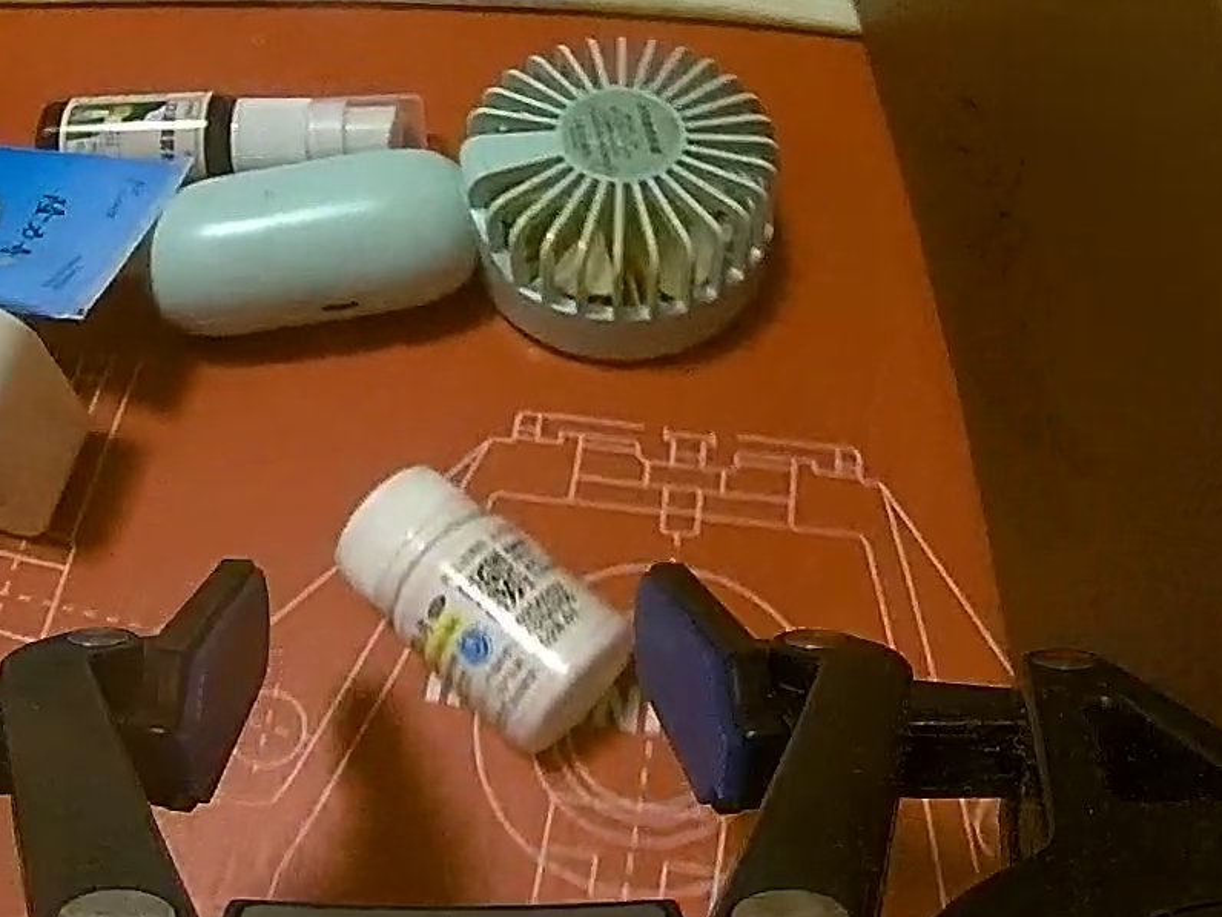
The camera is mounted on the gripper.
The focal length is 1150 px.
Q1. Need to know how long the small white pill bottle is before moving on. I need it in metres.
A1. 0.050

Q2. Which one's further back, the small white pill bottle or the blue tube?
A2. blue tube

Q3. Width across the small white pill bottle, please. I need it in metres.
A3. 0.026

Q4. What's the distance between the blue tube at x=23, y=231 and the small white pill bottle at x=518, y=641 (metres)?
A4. 0.133

